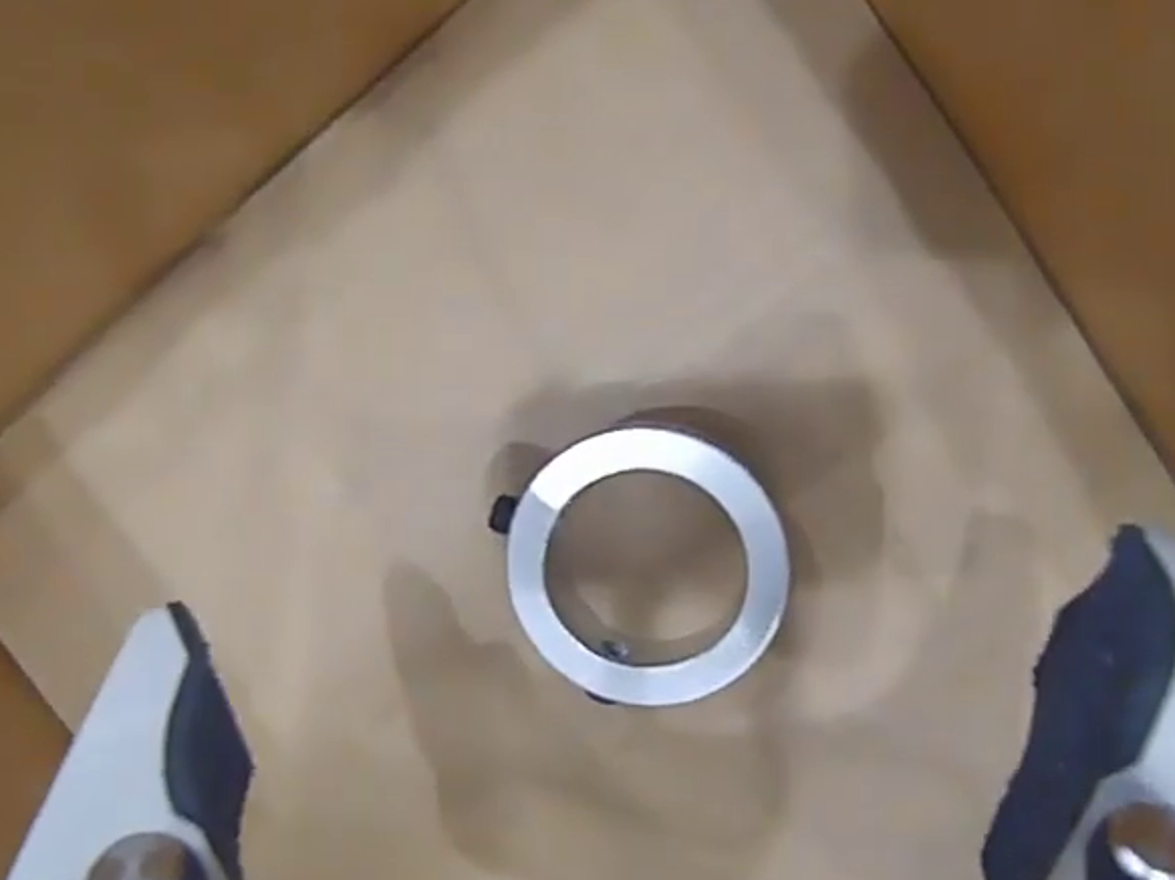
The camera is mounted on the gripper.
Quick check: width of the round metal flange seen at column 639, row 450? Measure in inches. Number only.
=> 1.9
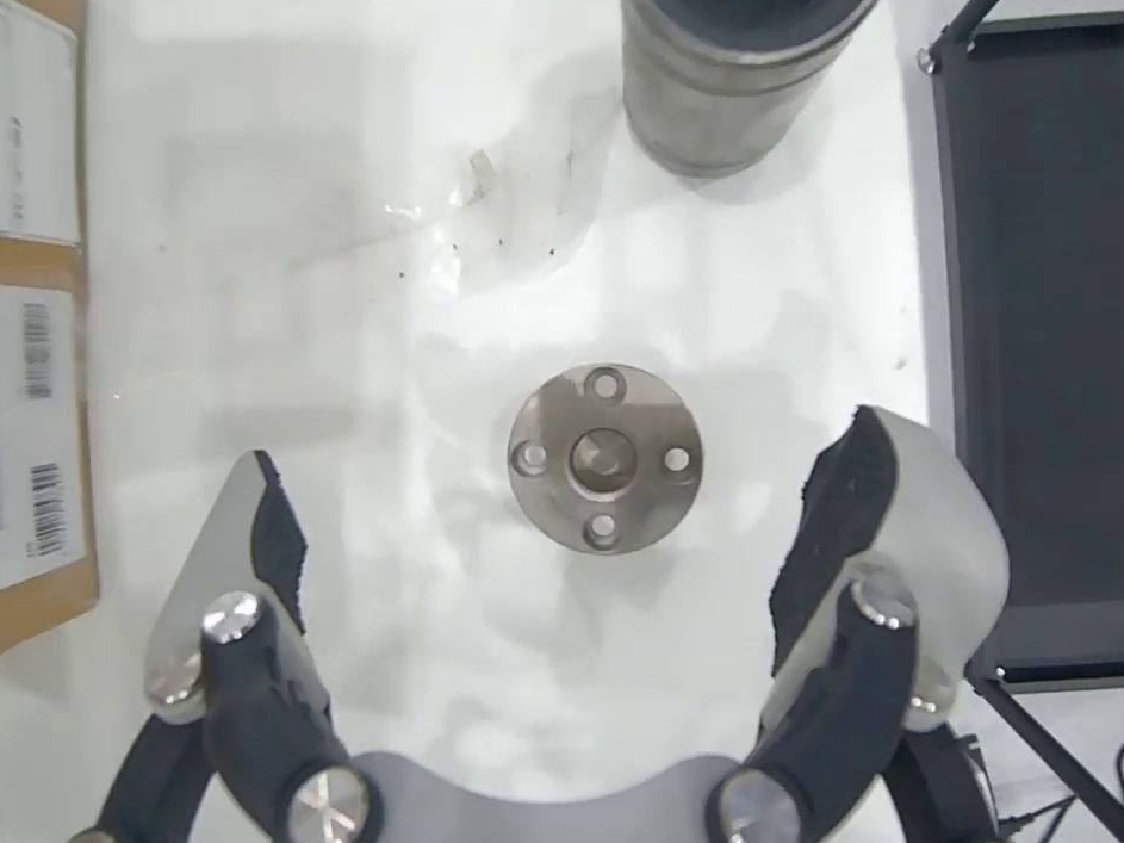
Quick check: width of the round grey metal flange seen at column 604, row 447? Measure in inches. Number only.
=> 2.1
